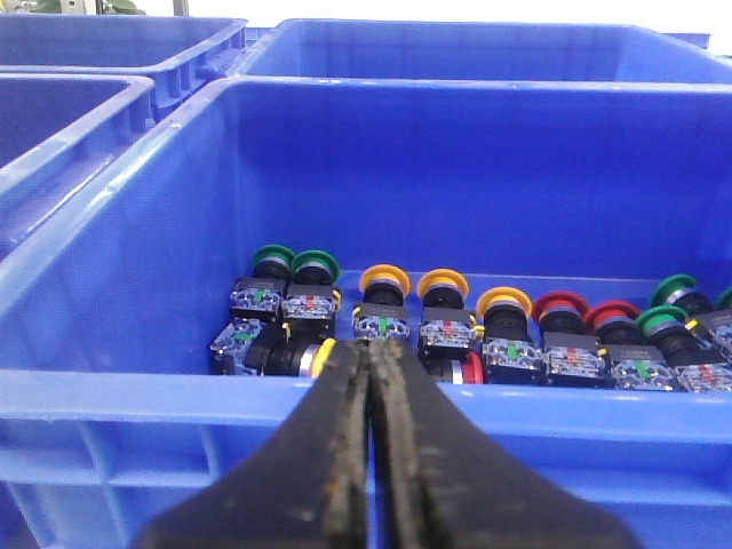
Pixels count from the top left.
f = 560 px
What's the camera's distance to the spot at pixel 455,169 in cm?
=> Approx. 43.3 centimetres.
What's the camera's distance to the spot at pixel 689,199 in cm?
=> Approx. 44.2 centimetres.
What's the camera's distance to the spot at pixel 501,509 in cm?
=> Approx. 6.1 centimetres.
